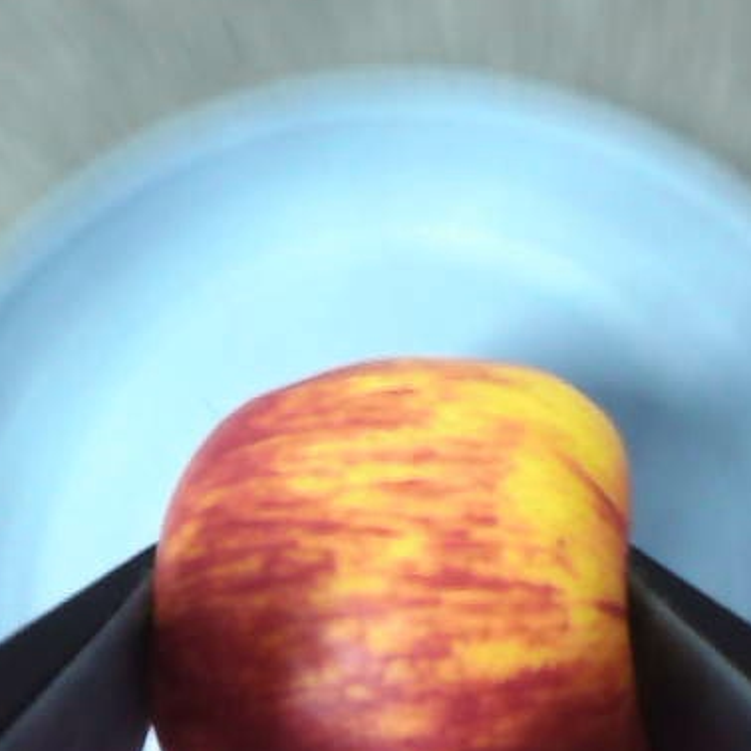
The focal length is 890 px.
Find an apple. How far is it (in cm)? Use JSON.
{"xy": [392, 591], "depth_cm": 9.1}
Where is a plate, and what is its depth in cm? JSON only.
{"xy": [304, 227], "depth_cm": 20.1}
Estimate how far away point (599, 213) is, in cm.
18.4
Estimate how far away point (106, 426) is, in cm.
20.4
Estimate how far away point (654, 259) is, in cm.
18.0
